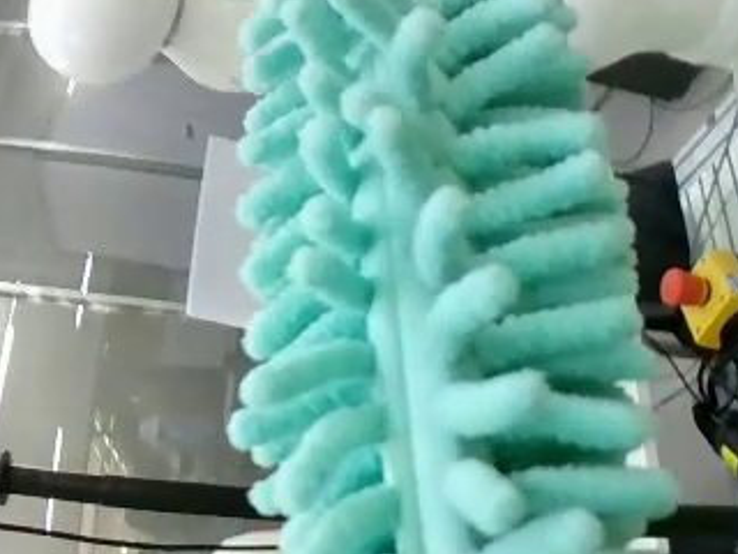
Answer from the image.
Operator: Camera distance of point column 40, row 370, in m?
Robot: That's 2.644 meters.
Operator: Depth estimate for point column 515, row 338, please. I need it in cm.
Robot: Depth: 10.8 centimeters.
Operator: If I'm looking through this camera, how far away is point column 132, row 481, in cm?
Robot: 43.7 centimeters or so.
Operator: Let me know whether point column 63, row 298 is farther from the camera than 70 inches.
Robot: Yes.
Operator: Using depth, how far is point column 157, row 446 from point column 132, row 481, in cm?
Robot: Looks like 230.3 centimeters.
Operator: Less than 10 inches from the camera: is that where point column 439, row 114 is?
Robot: Yes.
